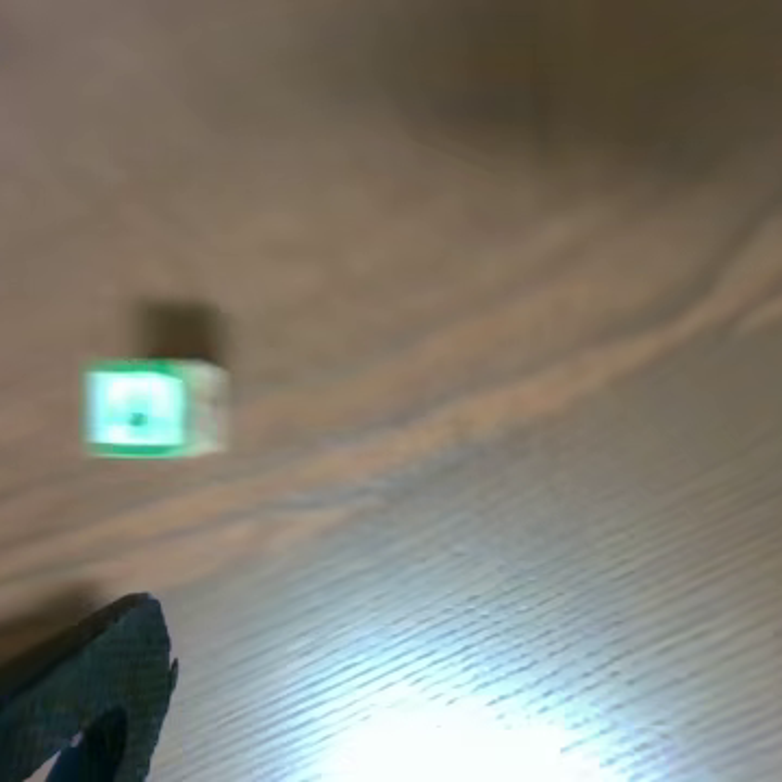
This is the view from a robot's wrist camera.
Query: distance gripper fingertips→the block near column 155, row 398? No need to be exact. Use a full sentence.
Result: Distance from the claw tips to the block near column 155, row 398 is estimated at 17 cm.
